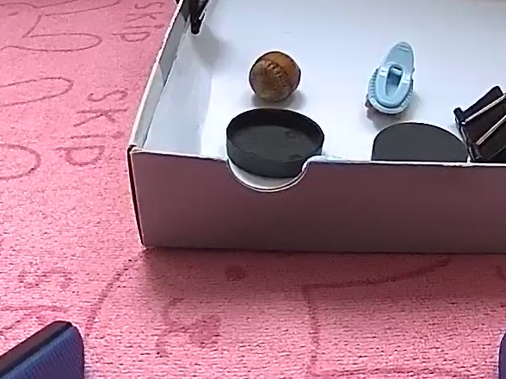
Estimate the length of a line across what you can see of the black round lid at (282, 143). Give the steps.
Physical span ≈ 3.3 cm
Edge pixels: (227, 140), (322, 146)
Span in the image = √((322 - 227)² + (146 - 140)²) = 95 px
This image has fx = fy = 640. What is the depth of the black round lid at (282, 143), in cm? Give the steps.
Distance = focal length × physical span / span in the image = 640 × 3.3 / 95 = 22.2 cm
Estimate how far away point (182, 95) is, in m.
0.23
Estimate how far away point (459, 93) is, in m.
0.27
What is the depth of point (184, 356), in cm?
15.8
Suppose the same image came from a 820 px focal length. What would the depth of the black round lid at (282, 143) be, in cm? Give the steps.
Distance = focal length × physical span / span in the image = 820 × 3.3 / 95 = 28.5 cm
